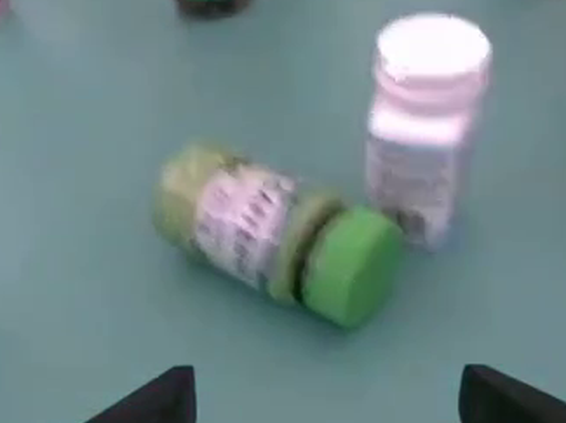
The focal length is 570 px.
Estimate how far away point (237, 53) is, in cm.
37.6
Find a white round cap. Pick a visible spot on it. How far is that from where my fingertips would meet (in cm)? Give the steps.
Where the fingertips would meet: at (325, 388), depth ~ 10.9 cm
White round cap: at (434, 46), depth ~ 20.0 cm
Forward = object depth - fingertip depth = 20.0 - 10.9 = 9.1 cm
Right of the fingertips ~ 4.8 cm
Down from the fingertips ~ -10.6 cm
Distance = sqrt(forward**2 + right**2 + down**2) = sqrt(9.1**2 + 4.8**2 + (-10.6)**2) = 14.8 cm
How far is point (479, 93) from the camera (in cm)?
20.4
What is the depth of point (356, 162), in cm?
29.4
